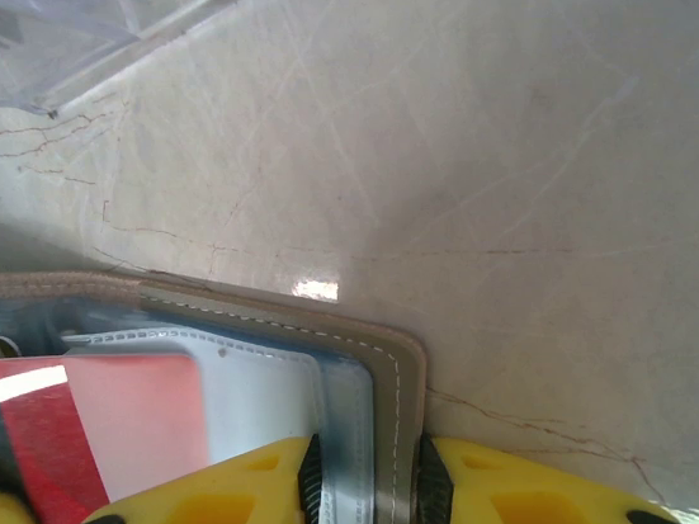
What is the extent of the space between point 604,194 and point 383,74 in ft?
0.106

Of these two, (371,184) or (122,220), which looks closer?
(371,184)

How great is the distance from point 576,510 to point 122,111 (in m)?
0.093

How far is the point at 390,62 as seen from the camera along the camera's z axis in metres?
0.065

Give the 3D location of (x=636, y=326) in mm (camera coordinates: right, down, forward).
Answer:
(39, 9, 65)

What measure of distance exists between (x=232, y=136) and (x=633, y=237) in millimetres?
60

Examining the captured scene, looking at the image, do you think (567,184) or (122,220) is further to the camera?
(122,220)

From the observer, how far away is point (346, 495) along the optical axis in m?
0.093

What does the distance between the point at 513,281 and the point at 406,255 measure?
0.016 meters

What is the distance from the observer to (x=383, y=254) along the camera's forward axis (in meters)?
0.077

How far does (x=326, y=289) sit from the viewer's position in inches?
3.31

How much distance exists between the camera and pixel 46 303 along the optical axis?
111 mm

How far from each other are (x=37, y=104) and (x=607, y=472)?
118 mm

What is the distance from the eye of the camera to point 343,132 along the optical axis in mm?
72

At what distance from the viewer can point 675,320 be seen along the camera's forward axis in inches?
2.48

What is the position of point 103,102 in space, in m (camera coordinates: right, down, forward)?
(-0.043, -0.028, 0.088)

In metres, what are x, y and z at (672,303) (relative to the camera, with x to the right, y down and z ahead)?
(0.042, 0.005, 0.062)

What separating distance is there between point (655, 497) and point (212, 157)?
0.290 ft

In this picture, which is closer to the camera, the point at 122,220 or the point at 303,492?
the point at 303,492

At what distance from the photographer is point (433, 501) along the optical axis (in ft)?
0.258

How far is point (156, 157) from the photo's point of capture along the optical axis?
0.088 metres
